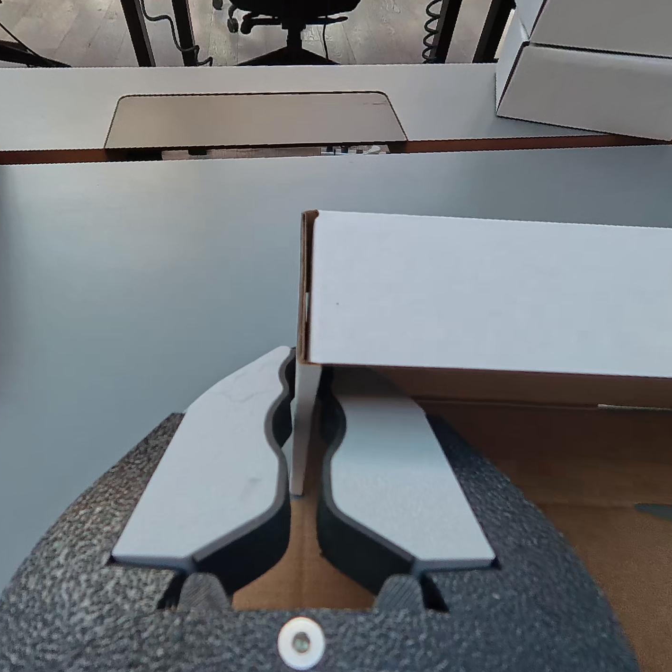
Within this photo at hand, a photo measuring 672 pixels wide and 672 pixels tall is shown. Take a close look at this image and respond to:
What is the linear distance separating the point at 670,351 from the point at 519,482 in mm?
105

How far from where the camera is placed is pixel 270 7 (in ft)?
5.204

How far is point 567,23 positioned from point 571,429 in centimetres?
32.9

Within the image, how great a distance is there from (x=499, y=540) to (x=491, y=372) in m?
0.035

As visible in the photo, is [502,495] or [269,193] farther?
[269,193]

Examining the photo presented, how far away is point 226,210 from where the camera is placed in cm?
28.1

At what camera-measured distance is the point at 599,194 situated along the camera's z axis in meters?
0.332

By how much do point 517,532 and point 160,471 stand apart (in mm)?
68

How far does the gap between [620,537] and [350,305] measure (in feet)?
0.543

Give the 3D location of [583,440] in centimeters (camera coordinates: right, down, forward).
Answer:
(11.8, 5.3, 19.1)

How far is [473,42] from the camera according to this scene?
267.5 cm

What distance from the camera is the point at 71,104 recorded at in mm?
357

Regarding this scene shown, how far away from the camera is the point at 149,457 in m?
0.075

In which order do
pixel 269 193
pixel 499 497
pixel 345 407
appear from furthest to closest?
pixel 269 193
pixel 345 407
pixel 499 497

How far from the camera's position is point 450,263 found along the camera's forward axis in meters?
0.103

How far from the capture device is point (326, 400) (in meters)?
0.103

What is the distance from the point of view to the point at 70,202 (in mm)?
271

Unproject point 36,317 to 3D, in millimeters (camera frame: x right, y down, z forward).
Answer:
(-171, -9, 205)

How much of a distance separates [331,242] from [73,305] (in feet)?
0.615

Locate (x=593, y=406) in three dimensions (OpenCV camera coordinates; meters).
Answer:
(0.129, 0.039, 0.203)

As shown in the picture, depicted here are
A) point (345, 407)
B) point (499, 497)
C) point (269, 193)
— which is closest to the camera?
point (499, 497)

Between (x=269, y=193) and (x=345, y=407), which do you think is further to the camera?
(x=269, y=193)
